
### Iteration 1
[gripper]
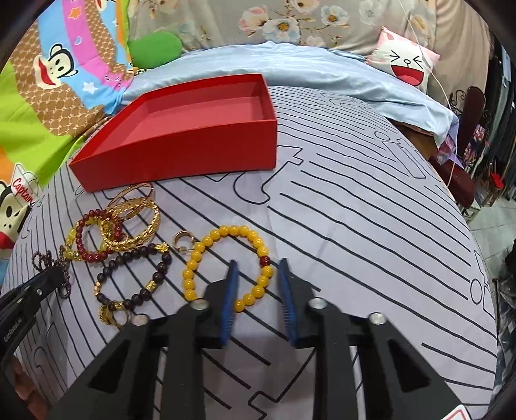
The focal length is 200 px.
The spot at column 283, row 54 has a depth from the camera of 631mm.
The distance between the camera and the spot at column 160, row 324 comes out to 68mm.
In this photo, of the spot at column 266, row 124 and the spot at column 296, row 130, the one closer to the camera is the spot at column 266, row 124.
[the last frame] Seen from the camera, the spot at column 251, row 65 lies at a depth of 446mm.

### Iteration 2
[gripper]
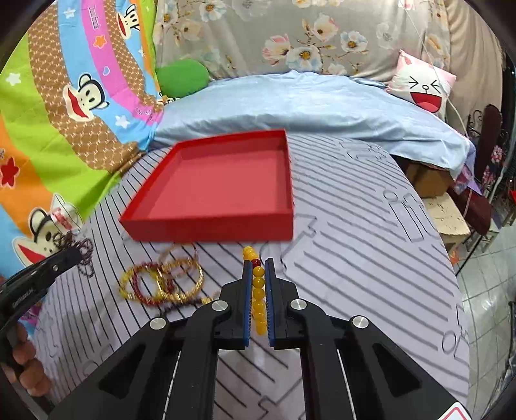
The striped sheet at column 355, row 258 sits 208mm from the camera.
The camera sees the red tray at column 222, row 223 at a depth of 218mm.
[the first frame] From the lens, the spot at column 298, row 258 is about 130mm away.
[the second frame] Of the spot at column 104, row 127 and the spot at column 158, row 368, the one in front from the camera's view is the spot at column 158, row 368.
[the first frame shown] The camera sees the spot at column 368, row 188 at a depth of 168mm.
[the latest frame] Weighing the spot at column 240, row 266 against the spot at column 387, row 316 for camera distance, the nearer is the spot at column 387, row 316.
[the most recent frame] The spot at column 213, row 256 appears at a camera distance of 237mm.
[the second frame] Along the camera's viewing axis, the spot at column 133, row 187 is 385mm out.
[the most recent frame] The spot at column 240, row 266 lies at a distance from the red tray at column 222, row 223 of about 53mm.
